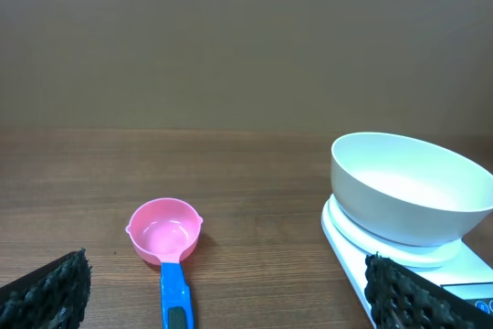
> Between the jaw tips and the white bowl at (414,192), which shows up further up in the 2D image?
In the 2D image, the white bowl at (414,192) appears further up.
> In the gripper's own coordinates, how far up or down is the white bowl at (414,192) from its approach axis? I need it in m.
Move the gripper 0.122 m down.
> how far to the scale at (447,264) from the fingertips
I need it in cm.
31.1 cm from the fingertips.
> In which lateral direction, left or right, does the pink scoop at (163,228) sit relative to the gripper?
Left.
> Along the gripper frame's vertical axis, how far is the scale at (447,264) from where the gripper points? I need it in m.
Move the gripper 0.153 m down.
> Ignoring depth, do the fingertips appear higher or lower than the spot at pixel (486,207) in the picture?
In the picture, the fingertips appear lower than the spot at pixel (486,207).
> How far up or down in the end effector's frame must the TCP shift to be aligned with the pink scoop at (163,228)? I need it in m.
It's 0.143 m down in the gripper's frame.
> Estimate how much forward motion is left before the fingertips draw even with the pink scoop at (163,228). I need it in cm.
Close to 20.5 cm.
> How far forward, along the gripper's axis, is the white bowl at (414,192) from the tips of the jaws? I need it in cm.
Around 25.0 cm to go.
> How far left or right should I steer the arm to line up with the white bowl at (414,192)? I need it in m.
Best guess: 0.229 m to the right.
